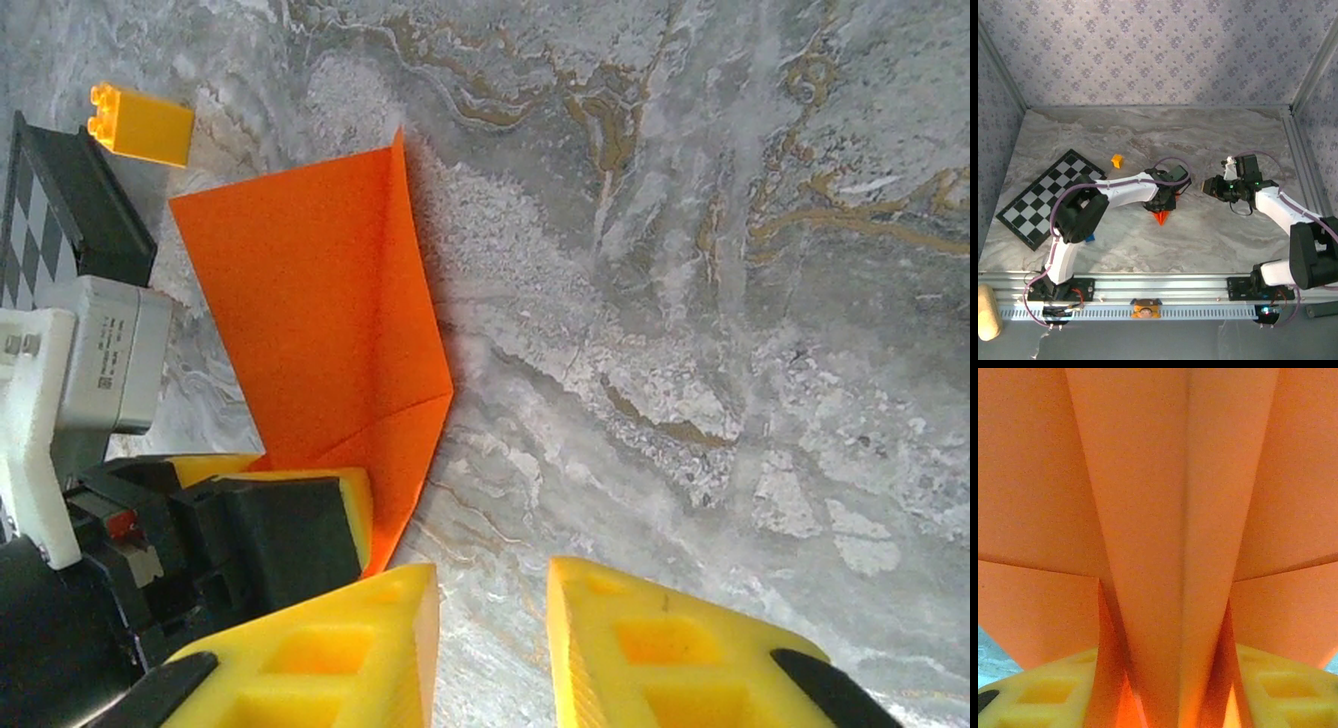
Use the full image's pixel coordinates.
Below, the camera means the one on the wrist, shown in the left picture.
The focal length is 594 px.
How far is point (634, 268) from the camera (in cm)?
16.1
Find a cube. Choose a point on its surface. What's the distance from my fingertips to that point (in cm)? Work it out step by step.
Where the fingertips would meet: at (493, 588), depth ≈ 9.3 cm
Cube: at (140, 121), depth ≈ 31.6 cm
Ahead = object depth − fingertip depth = 31.6 − 9.3 = 22.3 cm
Right of the fingertips ≈ -18.8 cm
Down from the fingertips ≈ -16.6 cm
Straight-line distance = √(ahead² + right² + down²) = √(22.3² + (-18.8)² + (-16.6)²) = 33.6 cm
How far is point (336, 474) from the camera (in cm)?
20.6
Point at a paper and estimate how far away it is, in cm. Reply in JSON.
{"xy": [319, 304], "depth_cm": 21.8}
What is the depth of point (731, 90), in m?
0.14
